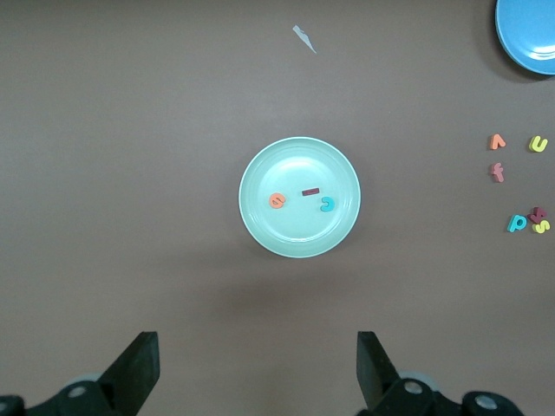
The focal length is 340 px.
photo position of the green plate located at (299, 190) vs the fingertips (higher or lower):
higher
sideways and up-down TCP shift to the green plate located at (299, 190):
0.04m to the right / 0.06m up
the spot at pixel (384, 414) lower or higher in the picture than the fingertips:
lower
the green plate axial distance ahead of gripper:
0.41m
